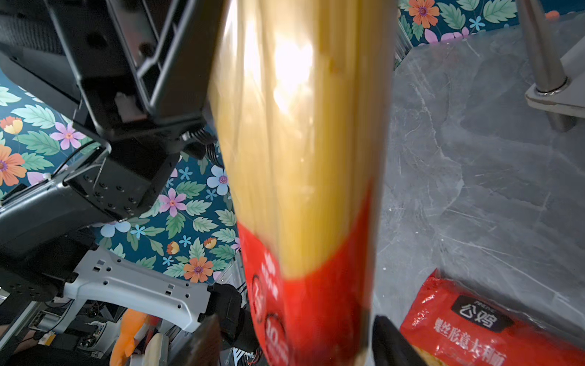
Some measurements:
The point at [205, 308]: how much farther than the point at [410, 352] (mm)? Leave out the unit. 346
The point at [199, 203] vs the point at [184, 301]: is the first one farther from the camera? Yes
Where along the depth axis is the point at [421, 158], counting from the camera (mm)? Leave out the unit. 478
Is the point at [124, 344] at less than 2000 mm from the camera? Yes
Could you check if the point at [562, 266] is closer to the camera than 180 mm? No
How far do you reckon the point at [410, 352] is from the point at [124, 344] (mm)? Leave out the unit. 1031
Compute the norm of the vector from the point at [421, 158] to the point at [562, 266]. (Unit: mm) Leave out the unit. 254
